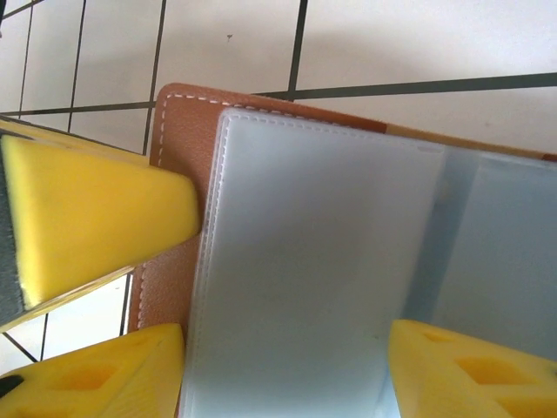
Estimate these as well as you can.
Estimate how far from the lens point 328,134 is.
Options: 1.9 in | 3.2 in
3.2 in

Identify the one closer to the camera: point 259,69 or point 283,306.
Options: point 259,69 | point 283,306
point 283,306

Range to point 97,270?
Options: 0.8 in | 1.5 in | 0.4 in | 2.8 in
2.8 in

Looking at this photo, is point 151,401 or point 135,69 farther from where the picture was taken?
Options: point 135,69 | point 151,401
point 135,69

